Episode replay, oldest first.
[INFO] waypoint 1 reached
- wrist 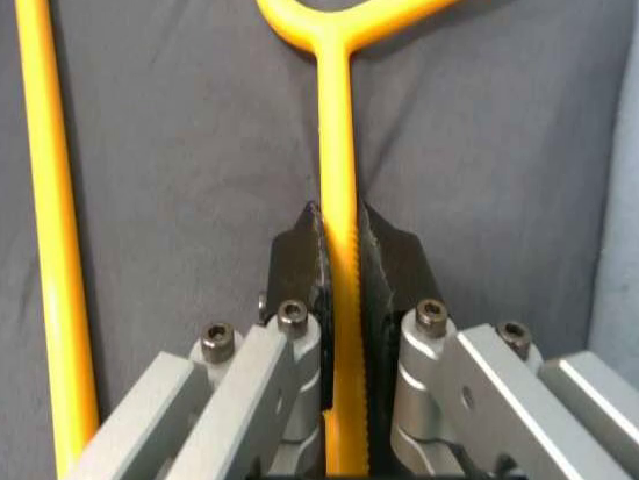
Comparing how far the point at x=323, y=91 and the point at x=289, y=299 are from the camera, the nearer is the point at x=289, y=299.
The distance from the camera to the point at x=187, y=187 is 5.6 inches.
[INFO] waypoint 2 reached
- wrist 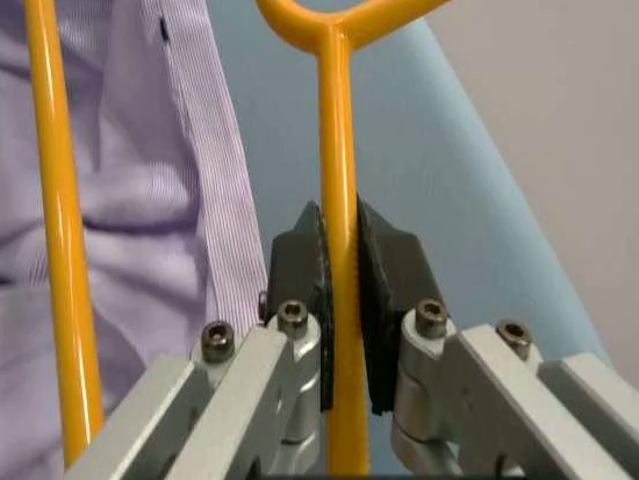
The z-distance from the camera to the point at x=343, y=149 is 5.0 inches.
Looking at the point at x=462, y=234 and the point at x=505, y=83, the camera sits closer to the point at x=462, y=234.
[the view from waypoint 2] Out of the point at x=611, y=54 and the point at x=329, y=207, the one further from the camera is the point at x=611, y=54.
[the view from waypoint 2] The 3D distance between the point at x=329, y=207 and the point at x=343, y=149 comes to 0.7 inches.
